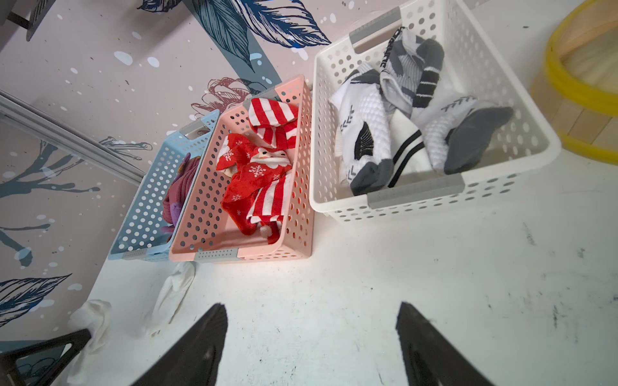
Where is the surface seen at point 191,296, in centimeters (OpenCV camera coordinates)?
(-20.9, 17.3, 38.2)

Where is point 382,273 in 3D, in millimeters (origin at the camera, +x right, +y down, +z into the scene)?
(85, 90, 253)

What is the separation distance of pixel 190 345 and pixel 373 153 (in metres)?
0.22

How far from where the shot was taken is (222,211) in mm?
419

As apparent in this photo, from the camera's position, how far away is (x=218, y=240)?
1.304ft

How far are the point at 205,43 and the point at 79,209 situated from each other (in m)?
0.59

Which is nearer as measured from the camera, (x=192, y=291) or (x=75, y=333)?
(x=75, y=333)

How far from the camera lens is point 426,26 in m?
0.34

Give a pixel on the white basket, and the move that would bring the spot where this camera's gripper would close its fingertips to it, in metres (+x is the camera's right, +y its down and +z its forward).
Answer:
(414, 194), offset (0.093, -0.048, 0.099)

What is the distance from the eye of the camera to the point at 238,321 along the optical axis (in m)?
0.32

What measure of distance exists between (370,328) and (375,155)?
0.18 meters

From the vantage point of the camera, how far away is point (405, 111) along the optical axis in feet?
0.94

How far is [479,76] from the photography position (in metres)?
0.26

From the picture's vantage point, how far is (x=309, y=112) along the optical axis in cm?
37.8

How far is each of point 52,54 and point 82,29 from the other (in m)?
0.11

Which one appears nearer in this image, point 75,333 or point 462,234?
point 462,234

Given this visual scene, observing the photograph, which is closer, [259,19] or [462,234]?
[462,234]

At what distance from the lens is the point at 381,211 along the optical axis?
0.25 metres
